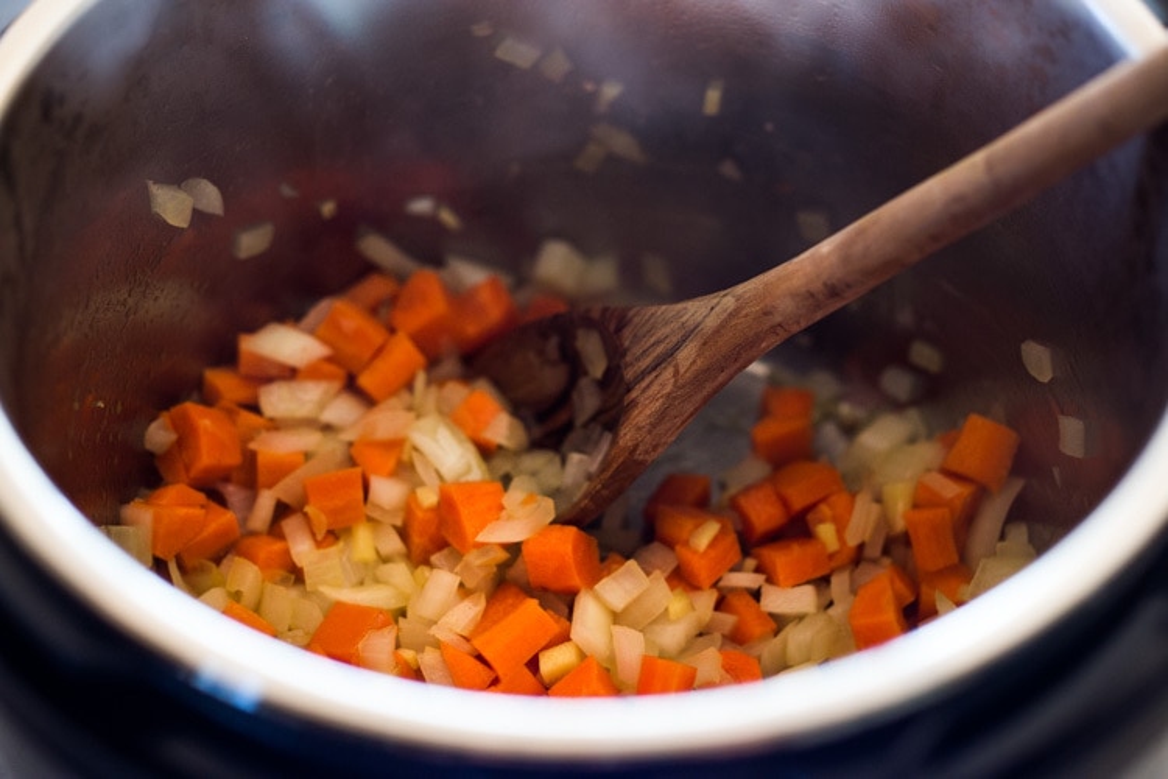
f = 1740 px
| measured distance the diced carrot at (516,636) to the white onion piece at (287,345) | 88 millimeters |
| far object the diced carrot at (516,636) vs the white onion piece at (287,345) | The white onion piece |
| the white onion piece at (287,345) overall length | 18 millimeters |
